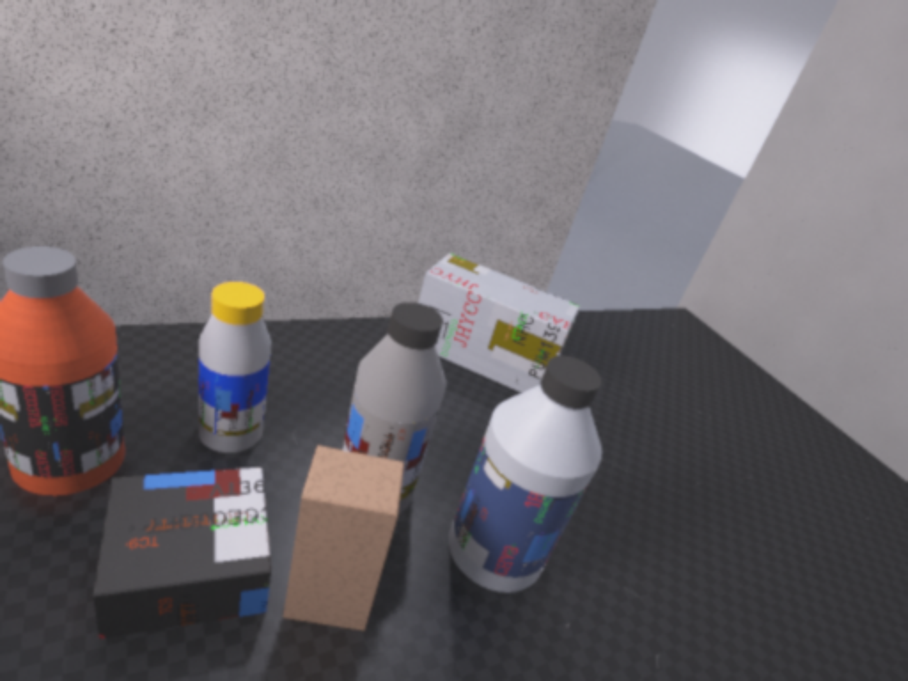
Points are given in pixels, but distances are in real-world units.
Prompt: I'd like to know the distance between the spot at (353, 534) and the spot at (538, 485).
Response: 10.0 cm

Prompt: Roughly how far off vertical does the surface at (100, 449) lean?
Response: 0°

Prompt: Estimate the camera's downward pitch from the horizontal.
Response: 32°

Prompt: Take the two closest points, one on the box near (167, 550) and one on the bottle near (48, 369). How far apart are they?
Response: 3.2 cm

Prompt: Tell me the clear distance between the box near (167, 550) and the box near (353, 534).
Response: 0.9 cm

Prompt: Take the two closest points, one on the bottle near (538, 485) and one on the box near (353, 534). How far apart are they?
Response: 5.5 cm

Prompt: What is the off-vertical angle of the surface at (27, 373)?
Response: 0°

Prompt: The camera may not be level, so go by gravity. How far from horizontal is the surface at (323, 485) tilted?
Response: 0°

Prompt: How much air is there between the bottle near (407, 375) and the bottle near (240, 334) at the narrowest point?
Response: 6.3 cm

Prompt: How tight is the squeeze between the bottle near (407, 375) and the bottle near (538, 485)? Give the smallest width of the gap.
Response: 3.2 cm

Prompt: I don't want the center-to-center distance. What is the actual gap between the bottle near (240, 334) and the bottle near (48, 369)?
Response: 4.5 cm

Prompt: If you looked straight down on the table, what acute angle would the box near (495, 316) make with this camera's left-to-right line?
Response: 22°

